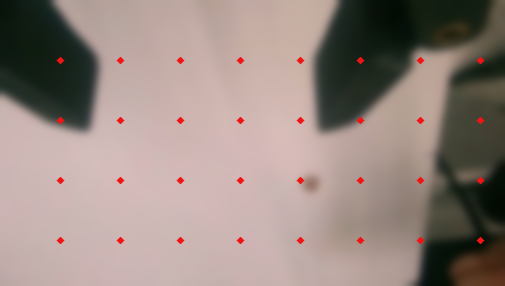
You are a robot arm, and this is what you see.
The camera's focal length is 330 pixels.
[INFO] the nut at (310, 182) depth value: 29.0 cm
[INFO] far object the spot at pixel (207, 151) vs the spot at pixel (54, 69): the spot at pixel (207, 151)
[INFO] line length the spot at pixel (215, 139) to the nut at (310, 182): 9.3 cm
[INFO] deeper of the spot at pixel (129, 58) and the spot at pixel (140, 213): the spot at pixel (140, 213)
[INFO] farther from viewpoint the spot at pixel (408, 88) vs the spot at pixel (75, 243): the spot at pixel (75, 243)
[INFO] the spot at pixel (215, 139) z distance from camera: 26.1 cm
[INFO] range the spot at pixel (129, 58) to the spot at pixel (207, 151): 9.4 cm
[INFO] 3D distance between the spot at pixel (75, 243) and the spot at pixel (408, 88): 34.6 cm
